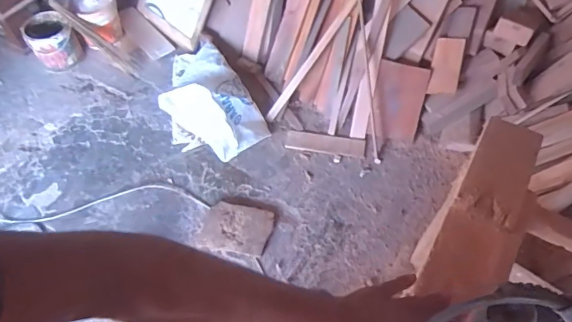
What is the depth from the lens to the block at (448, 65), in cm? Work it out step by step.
Opposite edges: (451, 38), (441, 93)
Physical size parallel to the image plane ≈ 21.2 cm
Size in pixels = √((451 - 441)² + (93 - 38)²) = 56 px
Focal length ≈ 450 px
Depth = focal length × physical size / size in pixels = 450 × 21.2 / 56 = 170.4 cm
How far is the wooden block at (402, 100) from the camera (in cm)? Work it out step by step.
Opposite edges: (406, 64), (389, 138)
Physical size parallel to the image plane ≈ 29.6 cm
Size in pixels = √((406 - 389)² + (138 - 64)²) = 76 px
Depth = focal length × physical size / size in pixels = 450 × 29.6 / 76 = 175.3 cm
